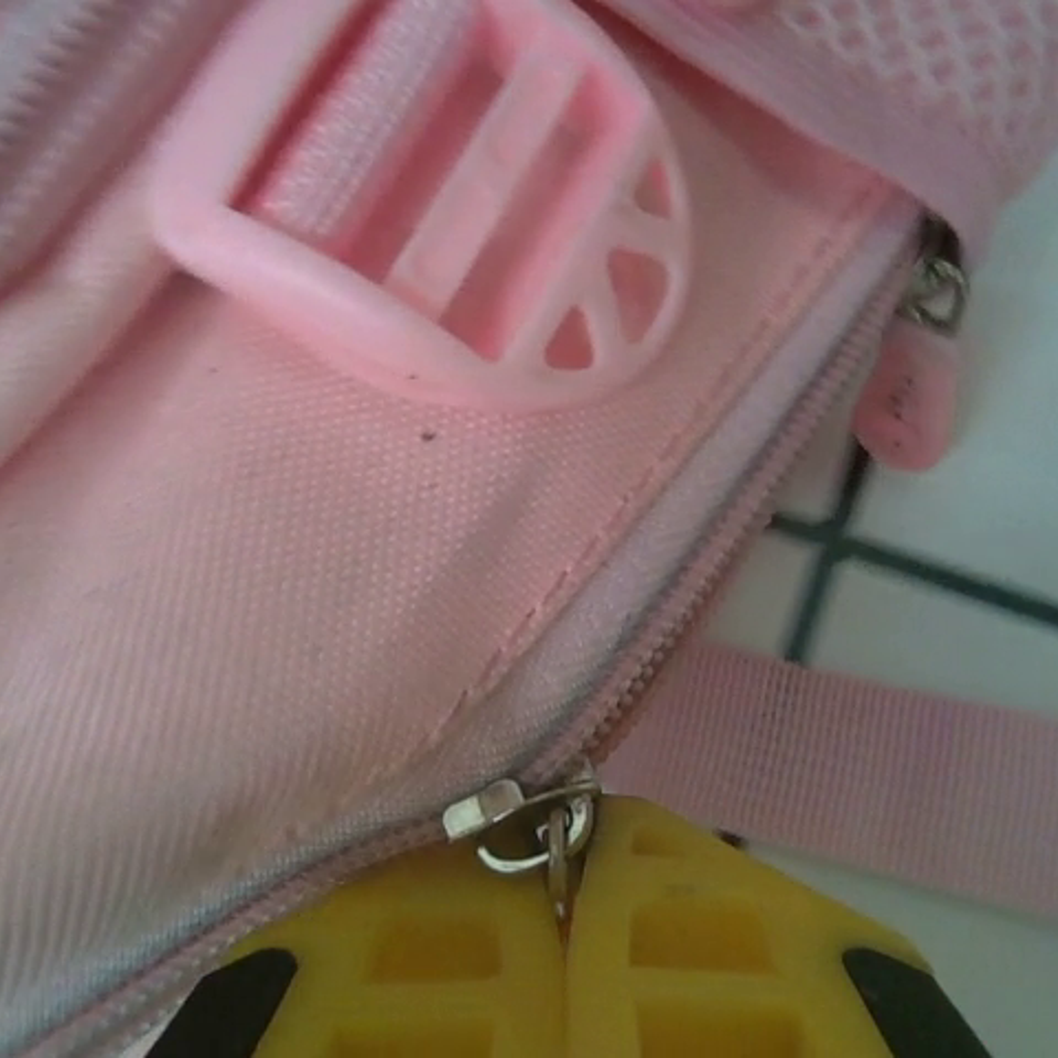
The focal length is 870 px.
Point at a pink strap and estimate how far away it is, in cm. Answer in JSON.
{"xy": [944, 772], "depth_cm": 11.9}
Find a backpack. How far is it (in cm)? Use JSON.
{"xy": [173, 662], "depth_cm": 6.8}
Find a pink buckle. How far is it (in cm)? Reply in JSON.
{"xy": [481, 221], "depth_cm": 6.9}
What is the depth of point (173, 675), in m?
0.067
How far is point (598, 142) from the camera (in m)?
0.071
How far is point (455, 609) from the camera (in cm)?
7.3
